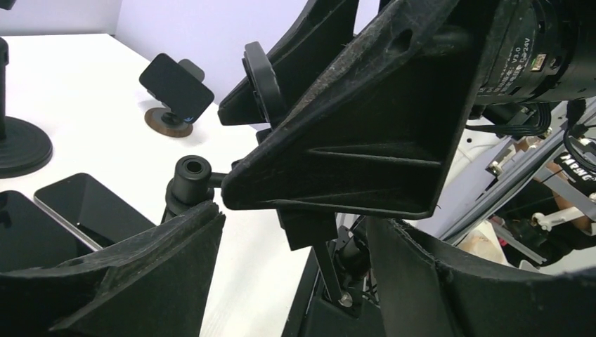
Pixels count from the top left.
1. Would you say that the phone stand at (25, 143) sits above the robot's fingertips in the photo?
yes
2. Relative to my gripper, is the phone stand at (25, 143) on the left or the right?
left
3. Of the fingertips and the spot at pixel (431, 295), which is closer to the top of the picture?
the fingertips
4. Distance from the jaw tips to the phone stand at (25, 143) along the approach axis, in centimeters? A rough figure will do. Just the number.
20
